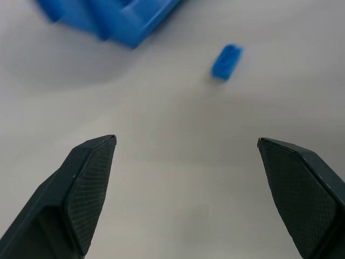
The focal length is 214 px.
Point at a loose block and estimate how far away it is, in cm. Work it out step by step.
Position in the image: (227, 60)
Endpoints: (217, 57), (235, 66)
Apparent size = √((235 − 217)² + (66 − 57)²) = 20 px
Physical size ≈ 1.8 cm
Depth = focal length × physical size ÷ apparent size = 214 × 1.8 ÷ 20 = 19.3 cm
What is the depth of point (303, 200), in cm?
6.8
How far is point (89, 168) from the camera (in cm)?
6.9
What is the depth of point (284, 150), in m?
0.079
